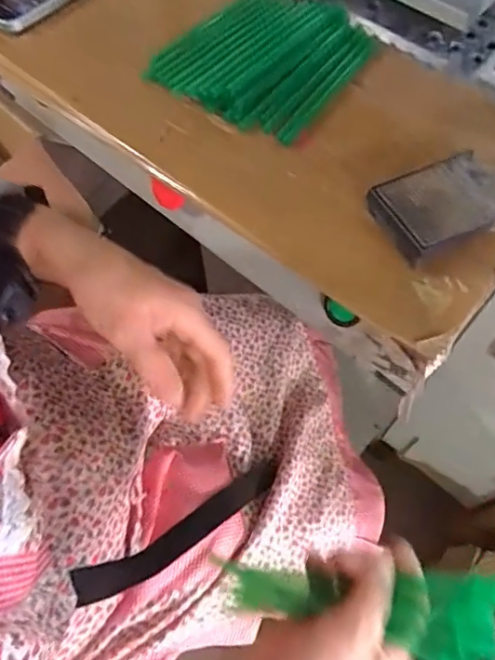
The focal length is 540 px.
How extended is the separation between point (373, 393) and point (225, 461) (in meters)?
0.662

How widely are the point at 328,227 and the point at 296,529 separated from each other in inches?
12.33

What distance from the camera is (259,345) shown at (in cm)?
64.4

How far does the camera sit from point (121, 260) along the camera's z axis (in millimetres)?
353

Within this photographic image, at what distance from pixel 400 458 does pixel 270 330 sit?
0.667 m

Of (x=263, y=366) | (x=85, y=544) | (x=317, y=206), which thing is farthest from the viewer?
(x=263, y=366)

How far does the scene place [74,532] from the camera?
15.10 inches

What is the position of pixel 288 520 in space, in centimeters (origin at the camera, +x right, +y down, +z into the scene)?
(4.3, 19.5, 55.1)

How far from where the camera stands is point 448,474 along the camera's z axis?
3.496 feet

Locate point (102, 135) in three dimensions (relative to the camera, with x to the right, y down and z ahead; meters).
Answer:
(-0.125, -0.169, 0.467)

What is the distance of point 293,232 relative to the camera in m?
0.415

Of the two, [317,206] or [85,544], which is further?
[317,206]

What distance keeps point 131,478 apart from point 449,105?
0.423m

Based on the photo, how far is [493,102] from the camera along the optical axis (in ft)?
1.536

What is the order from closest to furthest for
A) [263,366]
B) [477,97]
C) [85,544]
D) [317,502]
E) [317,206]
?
[85,544] < [317,206] < [477,97] < [317,502] < [263,366]

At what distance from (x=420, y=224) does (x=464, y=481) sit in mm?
823

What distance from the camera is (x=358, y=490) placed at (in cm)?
61.5

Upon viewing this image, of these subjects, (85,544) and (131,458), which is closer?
(85,544)

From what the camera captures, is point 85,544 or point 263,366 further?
point 263,366

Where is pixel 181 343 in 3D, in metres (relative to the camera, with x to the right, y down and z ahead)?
(-0.046, 0.010, 0.377)

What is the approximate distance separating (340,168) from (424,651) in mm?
346

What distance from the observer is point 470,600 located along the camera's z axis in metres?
0.317

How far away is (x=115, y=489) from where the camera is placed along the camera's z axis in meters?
0.417
